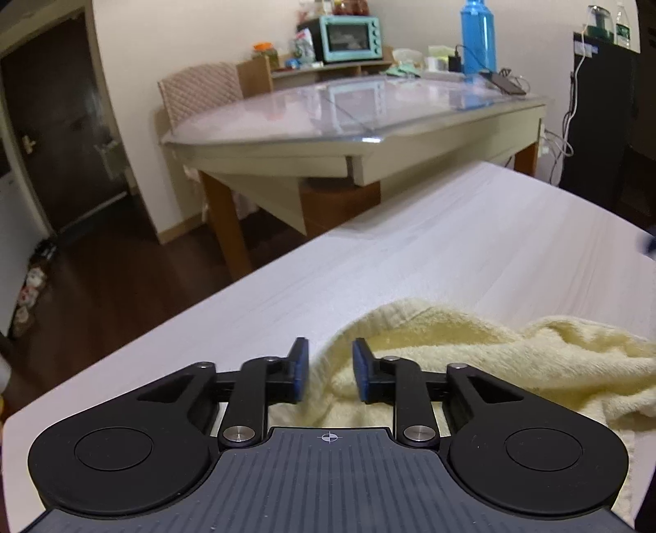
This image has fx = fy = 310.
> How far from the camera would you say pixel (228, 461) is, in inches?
2.1 in.
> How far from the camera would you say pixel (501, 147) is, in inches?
24.2 in.
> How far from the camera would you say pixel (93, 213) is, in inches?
91.3 in.
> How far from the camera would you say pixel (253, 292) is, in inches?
11.2 in.
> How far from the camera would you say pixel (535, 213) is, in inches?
12.9 in.
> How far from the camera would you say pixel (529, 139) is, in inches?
29.9 in.
